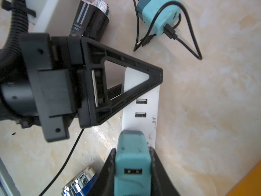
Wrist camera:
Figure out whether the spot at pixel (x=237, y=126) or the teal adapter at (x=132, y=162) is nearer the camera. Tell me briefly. The teal adapter at (x=132, y=162) sits closer.
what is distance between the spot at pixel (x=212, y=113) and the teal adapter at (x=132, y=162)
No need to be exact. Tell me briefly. roughly 13 cm
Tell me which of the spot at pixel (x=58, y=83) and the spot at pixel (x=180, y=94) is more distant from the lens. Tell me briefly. The spot at pixel (x=180, y=94) sits farther back.
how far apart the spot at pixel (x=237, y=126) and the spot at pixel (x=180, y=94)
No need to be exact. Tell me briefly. It's about 8 cm.
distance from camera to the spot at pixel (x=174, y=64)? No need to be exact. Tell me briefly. 16 cm or so.
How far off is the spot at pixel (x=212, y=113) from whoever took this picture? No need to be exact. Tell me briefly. Its depth is about 15 cm.
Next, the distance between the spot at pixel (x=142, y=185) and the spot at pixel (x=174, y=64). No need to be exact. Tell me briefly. About 14 cm apart.
